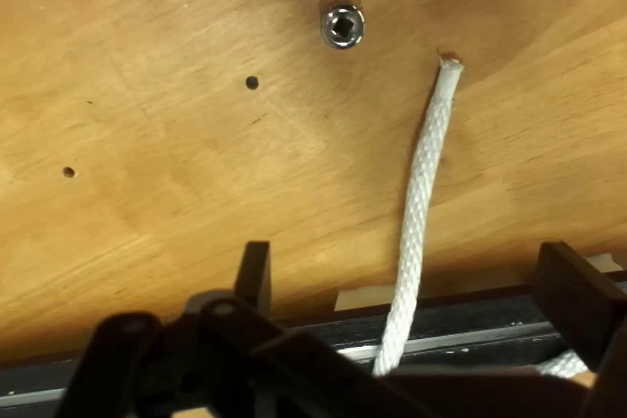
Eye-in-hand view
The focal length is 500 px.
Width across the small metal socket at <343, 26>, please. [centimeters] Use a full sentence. The physical width of the small metal socket at <343, 26> comes out to 2.6 cm.
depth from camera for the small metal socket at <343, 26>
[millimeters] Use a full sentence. The distance between the lens and the small metal socket at <343, 26> is 314 mm.
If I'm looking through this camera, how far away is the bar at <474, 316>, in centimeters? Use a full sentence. The bar at <474, 316> sits 36.8 cm from the camera.
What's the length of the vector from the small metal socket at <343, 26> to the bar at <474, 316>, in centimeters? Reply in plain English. Straight-line distance, the small metal socket at <343, 26> to the bar at <474, 316>: 22.6 cm.
